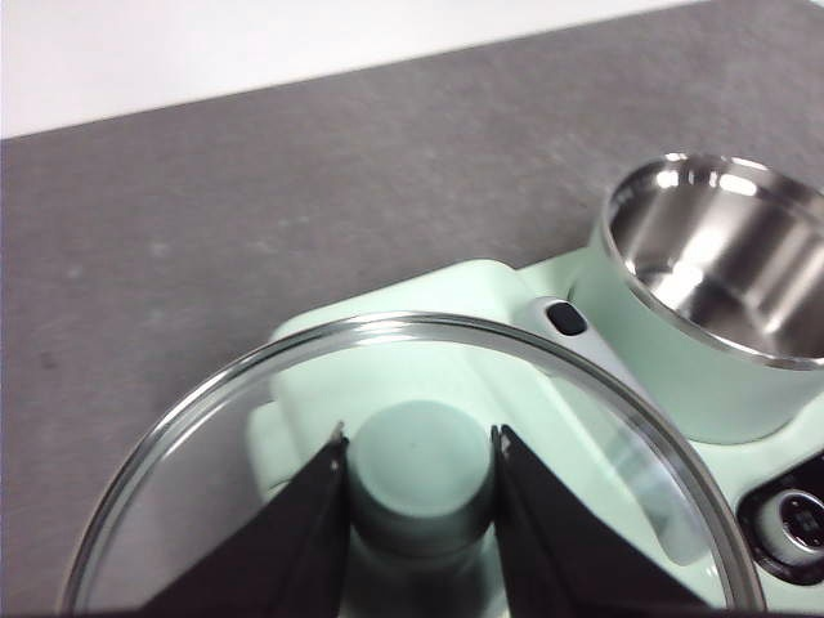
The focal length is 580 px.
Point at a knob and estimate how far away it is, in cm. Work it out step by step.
Position in the image: (791, 518)
Edge pixels: (789, 489), (789, 565)
Size in pixels = 565 - 489 = 76 px
Real size ≈ 3.8 cm
Depth = focal length × real size / size in pixels = 580 × 3.8 / 76 = 29.0 cm
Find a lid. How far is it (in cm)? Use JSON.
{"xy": [419, 385], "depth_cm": 19.8}
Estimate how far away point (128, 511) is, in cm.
14.7
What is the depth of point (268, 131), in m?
0.595
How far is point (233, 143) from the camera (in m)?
0.580
